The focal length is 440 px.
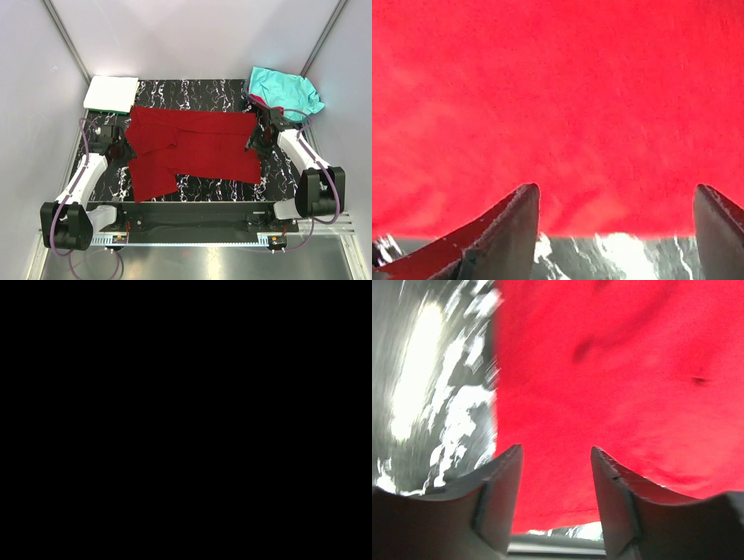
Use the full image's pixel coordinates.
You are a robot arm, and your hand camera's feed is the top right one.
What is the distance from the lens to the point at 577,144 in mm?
240

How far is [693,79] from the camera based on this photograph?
192mm

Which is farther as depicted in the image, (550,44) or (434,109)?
(434,109)

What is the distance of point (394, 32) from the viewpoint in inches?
9.45

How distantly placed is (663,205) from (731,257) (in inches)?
5.78

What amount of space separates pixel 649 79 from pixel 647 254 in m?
0.128

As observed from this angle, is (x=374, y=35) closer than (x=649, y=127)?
No

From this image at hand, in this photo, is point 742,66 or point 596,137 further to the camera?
point 596,137

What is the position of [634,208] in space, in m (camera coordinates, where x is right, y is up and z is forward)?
(0.044, -0.039, 0.252)

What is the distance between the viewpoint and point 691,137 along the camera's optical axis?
0.211 metres

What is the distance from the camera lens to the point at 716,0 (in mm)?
168

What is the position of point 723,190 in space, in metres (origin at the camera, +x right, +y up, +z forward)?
(0.087, -0.026, 0.223)

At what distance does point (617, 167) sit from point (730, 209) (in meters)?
0.126

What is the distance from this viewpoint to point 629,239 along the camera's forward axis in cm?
27.4

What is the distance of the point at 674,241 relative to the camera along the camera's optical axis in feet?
0.855

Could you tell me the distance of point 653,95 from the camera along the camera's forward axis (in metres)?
0.205

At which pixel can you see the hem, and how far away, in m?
(613,224), 0.267 m

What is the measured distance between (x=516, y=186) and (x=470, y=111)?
0.185 feet
